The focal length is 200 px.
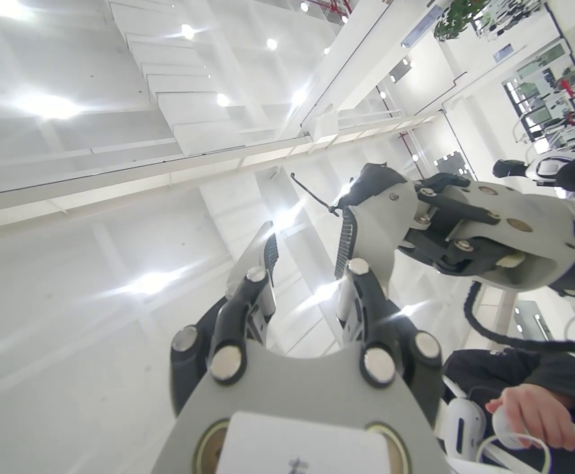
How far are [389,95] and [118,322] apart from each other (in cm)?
1053.6

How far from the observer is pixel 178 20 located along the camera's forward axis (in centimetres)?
479.6

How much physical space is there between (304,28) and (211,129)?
4372 millimetres

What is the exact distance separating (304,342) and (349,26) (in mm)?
7695

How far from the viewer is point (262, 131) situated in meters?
5.63

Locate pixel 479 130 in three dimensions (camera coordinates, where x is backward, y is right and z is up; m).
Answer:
(-6.087, 5.302, 2.779)

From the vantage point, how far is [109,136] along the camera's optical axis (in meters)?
4.41

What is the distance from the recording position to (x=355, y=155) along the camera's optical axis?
23.827 ft

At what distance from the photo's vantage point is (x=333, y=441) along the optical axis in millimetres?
46

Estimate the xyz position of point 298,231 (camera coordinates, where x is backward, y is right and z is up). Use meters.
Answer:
(-6.584, -0.184, -0.314)

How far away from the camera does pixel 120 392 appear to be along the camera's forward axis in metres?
3.85

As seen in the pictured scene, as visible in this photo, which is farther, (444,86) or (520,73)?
(444,86)

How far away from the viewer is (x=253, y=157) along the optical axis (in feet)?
17.40

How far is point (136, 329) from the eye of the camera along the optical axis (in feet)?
13.60

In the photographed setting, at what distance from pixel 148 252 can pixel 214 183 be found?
7.403ft

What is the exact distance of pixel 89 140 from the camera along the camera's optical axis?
4.21 meters

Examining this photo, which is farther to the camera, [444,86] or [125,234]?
[444,86]

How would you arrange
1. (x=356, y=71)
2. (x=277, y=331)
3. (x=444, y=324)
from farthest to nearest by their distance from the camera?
(x=444, y=324)
(x=277, y=331)
(x=356, y=71)

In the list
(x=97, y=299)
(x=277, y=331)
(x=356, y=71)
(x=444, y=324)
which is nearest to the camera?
(x=97, y=299)

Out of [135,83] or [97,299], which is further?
[135,83]

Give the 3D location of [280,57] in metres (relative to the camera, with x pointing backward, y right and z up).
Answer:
(-5.954, -0.716, 4.891)

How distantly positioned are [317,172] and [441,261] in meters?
6.92

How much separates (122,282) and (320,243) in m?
4.86
